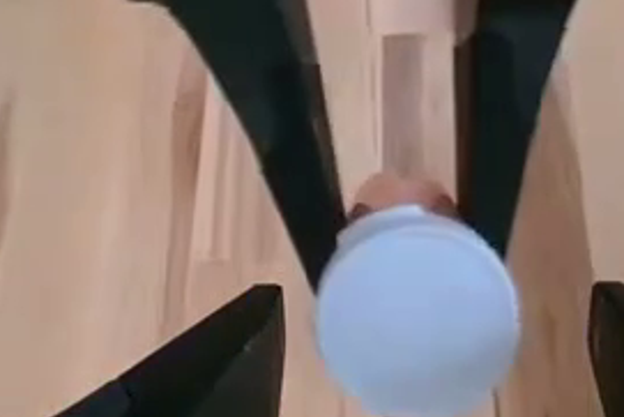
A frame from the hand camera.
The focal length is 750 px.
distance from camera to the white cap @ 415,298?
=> 9.9 cm.
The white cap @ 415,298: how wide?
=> 2.8 cm.
